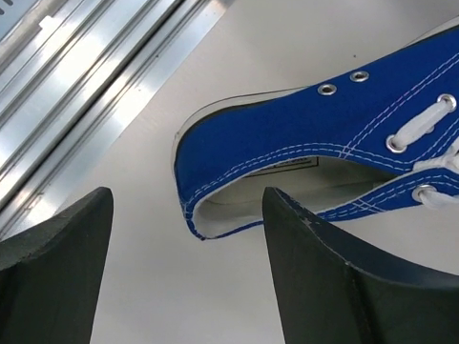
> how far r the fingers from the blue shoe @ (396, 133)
102 mm
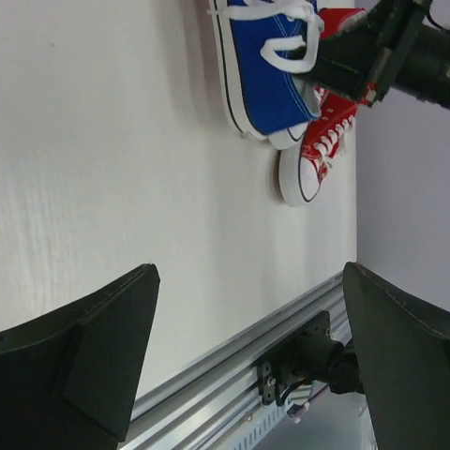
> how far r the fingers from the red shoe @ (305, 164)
350 mm
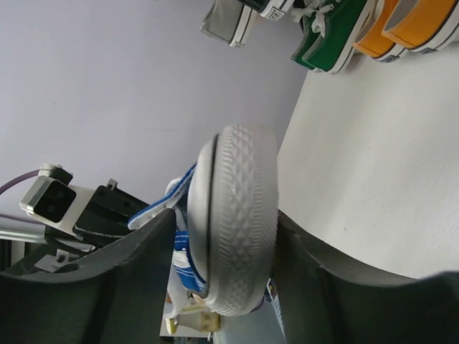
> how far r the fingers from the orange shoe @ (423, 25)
360 mm
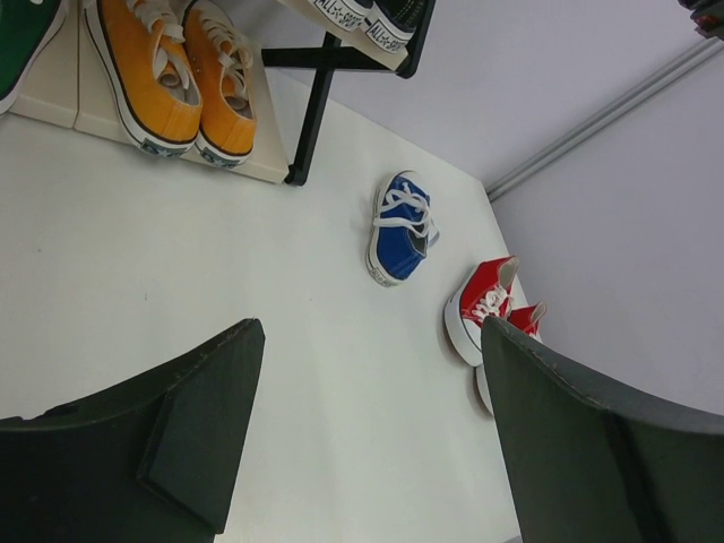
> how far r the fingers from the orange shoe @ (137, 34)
425 mm
